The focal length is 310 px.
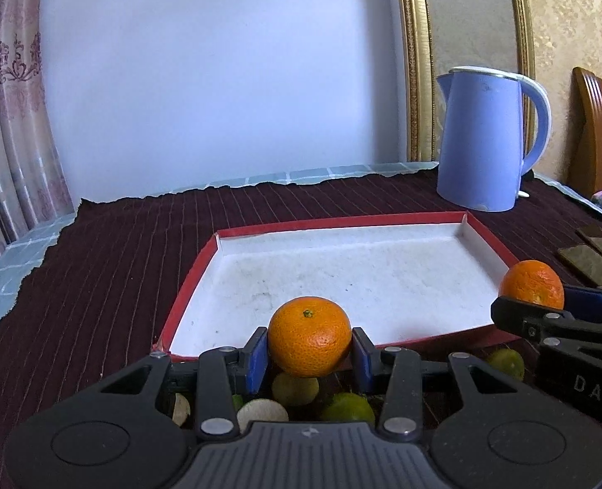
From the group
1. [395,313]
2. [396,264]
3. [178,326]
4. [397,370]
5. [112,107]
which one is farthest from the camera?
[112,107]

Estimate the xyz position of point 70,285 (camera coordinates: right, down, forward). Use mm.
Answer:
(-331, 53, 354)

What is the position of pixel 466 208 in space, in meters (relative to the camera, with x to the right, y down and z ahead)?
(0.269, -0.061, 0.456)

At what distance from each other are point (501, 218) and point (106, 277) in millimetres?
589

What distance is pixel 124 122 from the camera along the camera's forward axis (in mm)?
856

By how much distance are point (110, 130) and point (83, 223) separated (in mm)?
489

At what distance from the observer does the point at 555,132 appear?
0.727 m

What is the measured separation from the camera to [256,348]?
0.400ft

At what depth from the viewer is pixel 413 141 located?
29.93 inches

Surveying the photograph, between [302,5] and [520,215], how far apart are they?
0.771 meters

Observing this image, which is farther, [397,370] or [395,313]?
[395,313]

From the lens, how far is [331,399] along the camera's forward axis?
17.2cm

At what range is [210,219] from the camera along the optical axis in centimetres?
49.8

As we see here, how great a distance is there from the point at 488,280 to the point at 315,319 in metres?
0.245

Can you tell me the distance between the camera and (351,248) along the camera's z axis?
0.366 metres

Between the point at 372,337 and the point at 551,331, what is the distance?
0.157m

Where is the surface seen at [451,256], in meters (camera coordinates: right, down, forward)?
(0.174, 0.013, 0.332)

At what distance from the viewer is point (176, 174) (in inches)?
37.27

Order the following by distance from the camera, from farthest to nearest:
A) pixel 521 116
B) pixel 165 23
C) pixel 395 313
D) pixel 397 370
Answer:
pixel 165 23
pixel 521 116
pixel 395 313
pixel 397 370

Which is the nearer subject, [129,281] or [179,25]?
[129,281]

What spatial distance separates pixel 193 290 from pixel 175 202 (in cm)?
35.4

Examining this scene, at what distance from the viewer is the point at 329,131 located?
873 millimetres

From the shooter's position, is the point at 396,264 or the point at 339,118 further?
the point at 339,118
